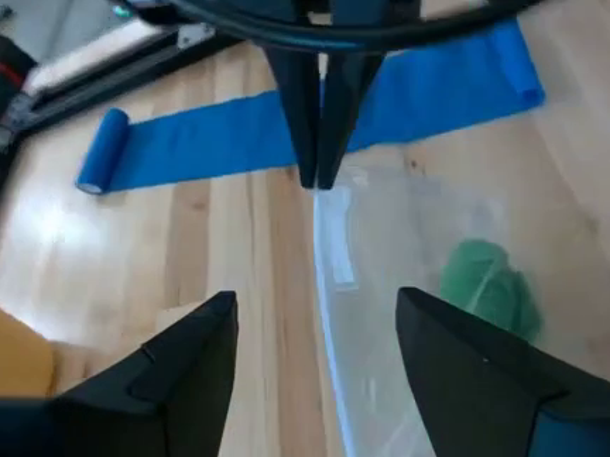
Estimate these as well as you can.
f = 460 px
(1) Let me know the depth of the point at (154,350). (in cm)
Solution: 7.1 cm.
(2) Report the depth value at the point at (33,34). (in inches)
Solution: 120.0 in.
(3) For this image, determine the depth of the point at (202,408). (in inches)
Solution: 2.9 in.
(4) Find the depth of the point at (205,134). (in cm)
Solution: 46.8 cm.
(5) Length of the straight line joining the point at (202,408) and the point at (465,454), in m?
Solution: 0.044 m.
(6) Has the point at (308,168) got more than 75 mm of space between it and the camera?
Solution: Yes.
